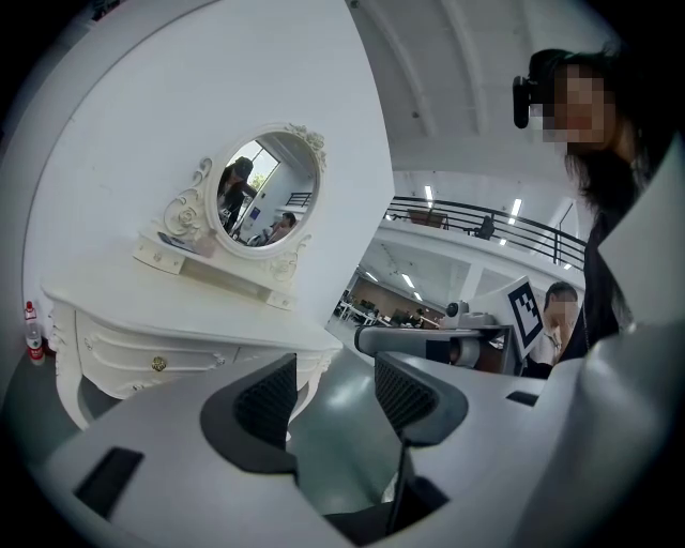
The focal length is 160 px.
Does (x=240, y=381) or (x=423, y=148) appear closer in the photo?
(x=240, y=381)

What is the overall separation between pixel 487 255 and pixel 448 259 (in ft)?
2.240

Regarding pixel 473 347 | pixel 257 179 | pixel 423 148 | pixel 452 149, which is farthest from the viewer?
pixel 423 148

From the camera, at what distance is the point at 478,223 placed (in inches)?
106.22

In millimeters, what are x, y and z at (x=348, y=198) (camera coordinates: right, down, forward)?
(46, -482, 987)

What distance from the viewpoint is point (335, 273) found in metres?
1.156

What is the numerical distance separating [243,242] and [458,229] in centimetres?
376.4

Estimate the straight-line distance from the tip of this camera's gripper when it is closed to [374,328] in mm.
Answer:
22

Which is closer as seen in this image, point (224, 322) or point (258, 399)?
point (258, 399)

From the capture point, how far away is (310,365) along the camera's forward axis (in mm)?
574

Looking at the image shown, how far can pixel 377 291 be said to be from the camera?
514.1 cm

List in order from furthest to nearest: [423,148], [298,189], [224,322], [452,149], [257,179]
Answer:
[423,148]
[452,149]
[298,189]
[257,179]
[224,322]

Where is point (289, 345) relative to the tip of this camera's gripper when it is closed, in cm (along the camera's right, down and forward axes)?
(-17.2, 17.7, 36.5)

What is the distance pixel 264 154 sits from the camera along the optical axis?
58.8 centimetres

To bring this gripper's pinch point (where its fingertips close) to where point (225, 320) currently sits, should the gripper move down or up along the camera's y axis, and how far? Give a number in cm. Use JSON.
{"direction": "down", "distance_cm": 8.0}

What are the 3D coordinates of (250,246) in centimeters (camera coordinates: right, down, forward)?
(-42.2, -12.3, 69.3)

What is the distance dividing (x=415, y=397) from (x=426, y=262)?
389.9 centimetres

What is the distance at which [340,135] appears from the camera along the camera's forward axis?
75.7cm

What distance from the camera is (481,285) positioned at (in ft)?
7.430

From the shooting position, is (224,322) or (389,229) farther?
(389,229)

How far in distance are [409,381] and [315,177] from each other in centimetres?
93.8

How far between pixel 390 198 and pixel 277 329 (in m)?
1.403

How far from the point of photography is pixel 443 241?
267.1 cm

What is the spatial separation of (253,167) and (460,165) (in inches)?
191.70

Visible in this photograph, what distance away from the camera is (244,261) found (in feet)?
2.176

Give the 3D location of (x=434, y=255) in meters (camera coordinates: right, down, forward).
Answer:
(1.773, -0.338, 2.828)

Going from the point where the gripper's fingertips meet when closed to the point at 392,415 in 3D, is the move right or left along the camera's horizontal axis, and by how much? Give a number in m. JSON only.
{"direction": "right", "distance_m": 0.027}
